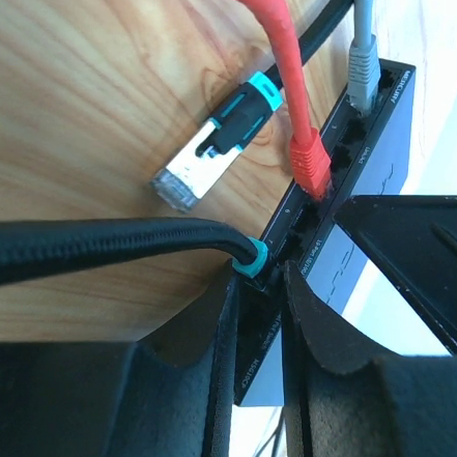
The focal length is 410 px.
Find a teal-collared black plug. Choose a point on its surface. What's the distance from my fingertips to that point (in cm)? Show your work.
Where the fingertips would meet: at (258, 273), depth ≈ 14.9 cm
Teal-collared black plug: at (247, 110), depth ≈ 10.5 cm
Forward = object depth − fingertip depth = 10.5 − 14.9 = -4.4 cm
Right of the fingertips ≈ -0.3 cm
Down from the fingertips ≈ -4.8 cm
Distance = √(forward² + right² + down²) = √((-4.4)² + (-0.3)² + (-4.8)²) = 6.5 cm
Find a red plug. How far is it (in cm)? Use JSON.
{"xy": [311, 162], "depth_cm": 14.2}
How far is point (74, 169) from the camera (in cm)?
8.0
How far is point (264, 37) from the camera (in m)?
0.118
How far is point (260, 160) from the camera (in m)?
0.143
